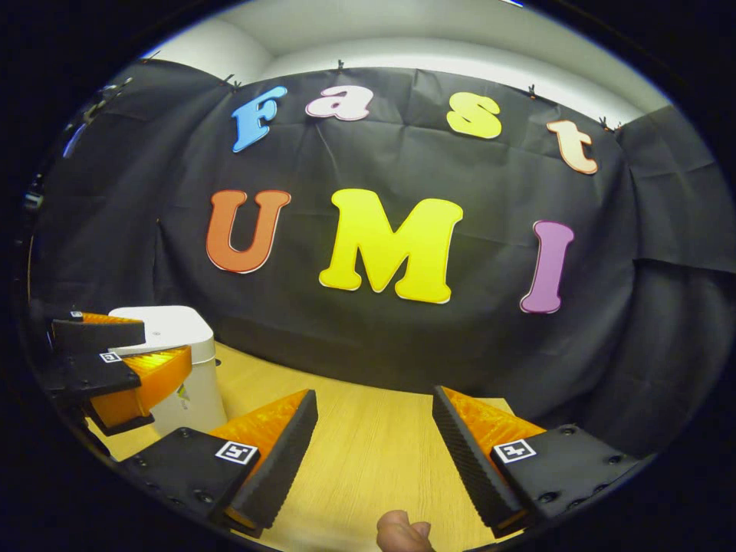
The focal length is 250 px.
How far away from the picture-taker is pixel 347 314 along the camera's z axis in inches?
25.70

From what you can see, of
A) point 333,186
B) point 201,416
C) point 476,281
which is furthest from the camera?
point 333,186

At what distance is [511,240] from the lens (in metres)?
0.59

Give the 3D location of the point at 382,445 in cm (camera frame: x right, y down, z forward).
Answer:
(2.9, 42.0, 42.0)

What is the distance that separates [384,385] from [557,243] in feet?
2.31

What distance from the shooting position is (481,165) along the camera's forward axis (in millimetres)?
618

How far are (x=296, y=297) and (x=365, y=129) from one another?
0.64 meters

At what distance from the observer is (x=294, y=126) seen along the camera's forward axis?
0.69 meters

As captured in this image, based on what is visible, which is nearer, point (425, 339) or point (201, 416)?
point (201, 416)

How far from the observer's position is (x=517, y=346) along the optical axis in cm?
59.1

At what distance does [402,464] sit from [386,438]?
0.305 feet

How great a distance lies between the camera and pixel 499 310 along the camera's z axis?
590mm

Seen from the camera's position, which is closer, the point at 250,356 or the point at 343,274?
the point at 343,274

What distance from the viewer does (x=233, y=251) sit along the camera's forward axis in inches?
27.47

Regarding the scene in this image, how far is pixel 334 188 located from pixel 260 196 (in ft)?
0.82

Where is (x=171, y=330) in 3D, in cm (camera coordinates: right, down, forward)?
(-32.5, 9.6, 29.8)

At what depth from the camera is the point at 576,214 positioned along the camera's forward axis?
0.54 metres
